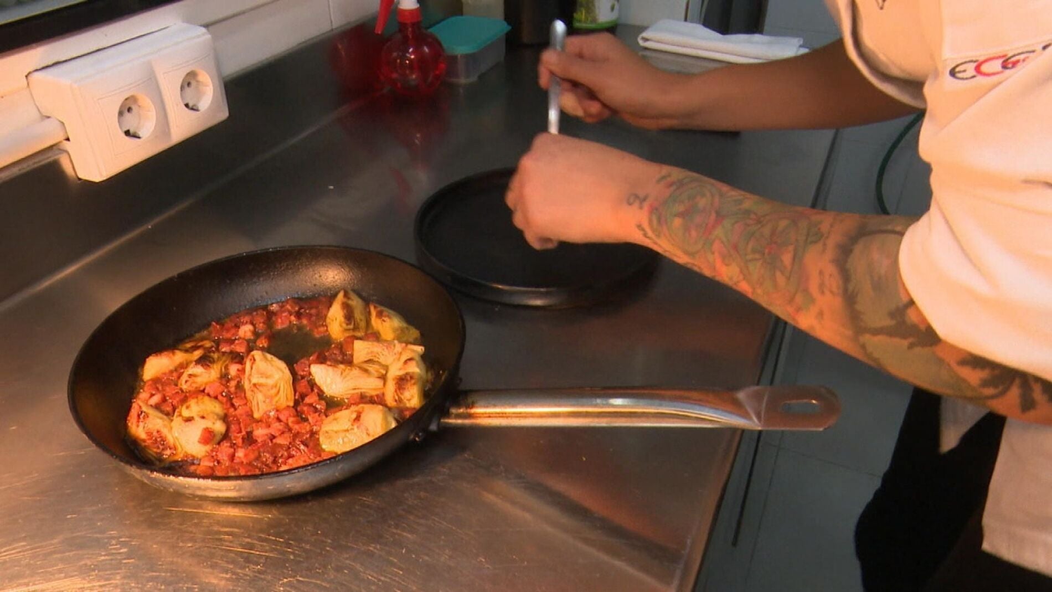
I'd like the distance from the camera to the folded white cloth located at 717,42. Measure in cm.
147.9 cm

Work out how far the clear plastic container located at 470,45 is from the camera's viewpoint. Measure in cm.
145.3 cm

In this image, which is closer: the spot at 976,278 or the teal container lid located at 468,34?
The spot at 976,278

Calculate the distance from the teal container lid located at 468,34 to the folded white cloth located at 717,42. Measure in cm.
35.6 cm

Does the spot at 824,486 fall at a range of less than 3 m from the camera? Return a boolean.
True

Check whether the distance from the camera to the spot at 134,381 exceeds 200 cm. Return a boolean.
False

